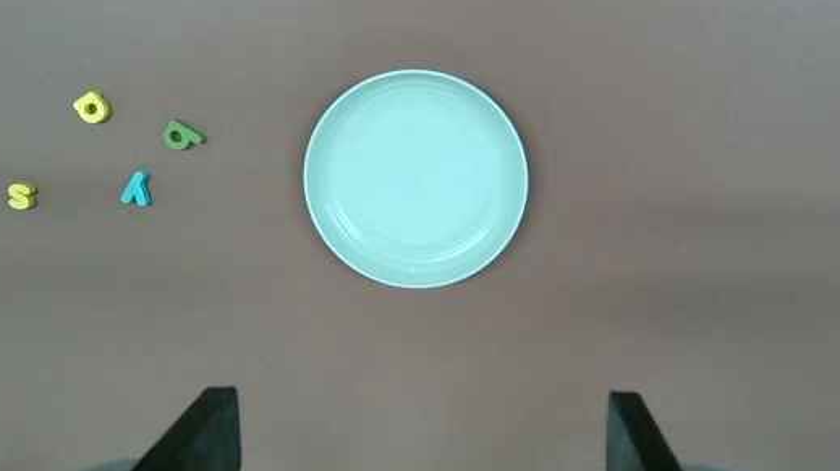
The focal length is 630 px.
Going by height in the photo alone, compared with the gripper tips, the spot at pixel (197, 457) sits lower.
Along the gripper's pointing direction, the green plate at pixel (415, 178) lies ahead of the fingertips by 16 inches.
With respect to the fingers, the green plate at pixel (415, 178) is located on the left.
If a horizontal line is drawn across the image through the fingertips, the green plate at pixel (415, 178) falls above it.
